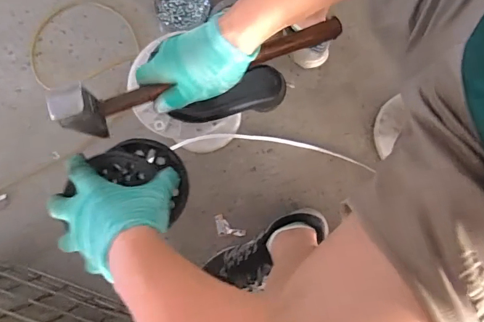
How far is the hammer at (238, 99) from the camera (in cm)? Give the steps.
Edge pixels: (48, 114), (338, 36)
Physical size across the line of sight ≈ 34.6 cm
Size in pixels = √((338 − 48)² + (114 − 36)²) = 300 px
Focal length ≈ 370 px
Distance from the camera = focal length × physical size ÷ size in pixels = 370 × 34.6 ÷ 300 = 42.7 cm
